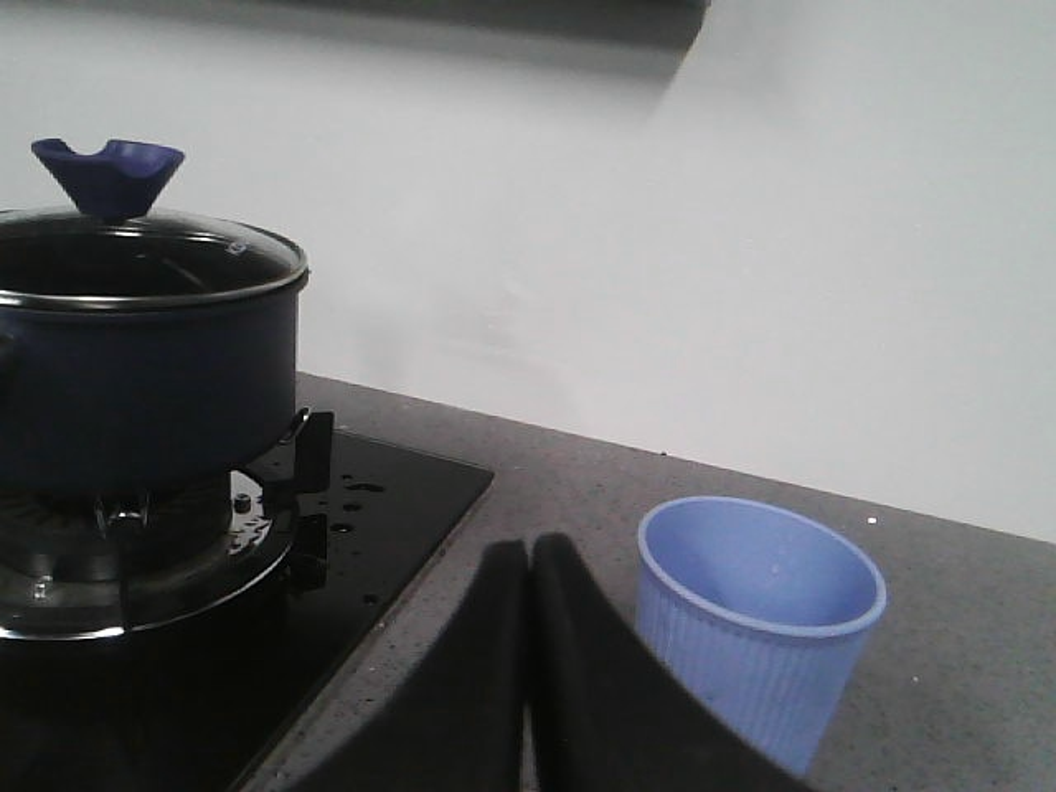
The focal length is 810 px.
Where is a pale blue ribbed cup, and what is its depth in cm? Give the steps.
Pixel: (758, 626)
Opposite edges: (641, 568), (852, 670)
Size in the image = √((852 - 641)² + (670 - 568)²) = 234 px
Real size ≈ 7.2 cm
Depth = focal length · real size / size in the image = 810 · 7.2 / 234 = 24.9 cm
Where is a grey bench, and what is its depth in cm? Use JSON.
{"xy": [974, 660], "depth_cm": 41.9}
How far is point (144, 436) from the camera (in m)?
0.329
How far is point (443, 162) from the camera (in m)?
0.596
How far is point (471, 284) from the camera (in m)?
0.621
